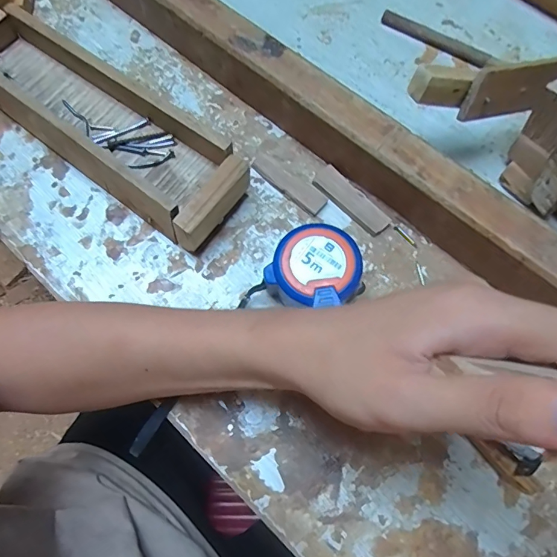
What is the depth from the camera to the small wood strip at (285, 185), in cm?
35.6
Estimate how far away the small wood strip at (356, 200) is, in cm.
34.7
